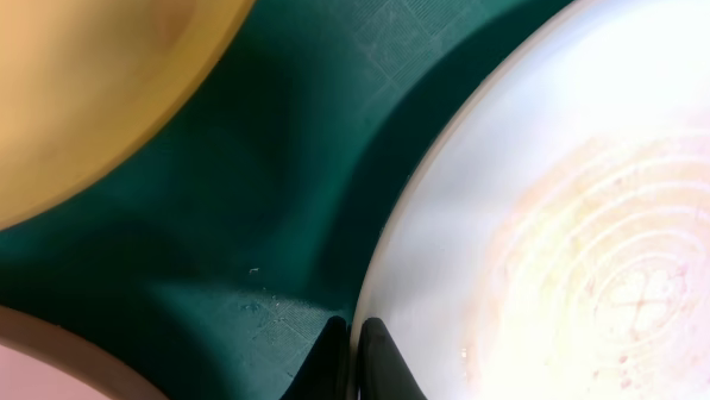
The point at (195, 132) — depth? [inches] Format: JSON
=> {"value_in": 3.4}
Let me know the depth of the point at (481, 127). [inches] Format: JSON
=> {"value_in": 3.7}
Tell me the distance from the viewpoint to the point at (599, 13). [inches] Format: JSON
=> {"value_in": 3.6}
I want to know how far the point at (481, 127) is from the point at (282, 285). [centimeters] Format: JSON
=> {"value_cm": 6.4}
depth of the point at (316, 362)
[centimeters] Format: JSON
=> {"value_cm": 6.9}
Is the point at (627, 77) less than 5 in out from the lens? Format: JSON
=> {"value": true}
